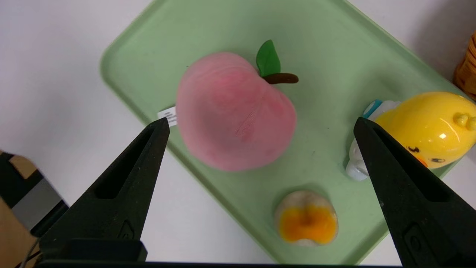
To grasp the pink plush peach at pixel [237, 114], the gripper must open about 11.7cm.
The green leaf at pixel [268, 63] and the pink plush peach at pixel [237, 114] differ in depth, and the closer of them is the pink plush peach.
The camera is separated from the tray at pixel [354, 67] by 28.3cm.
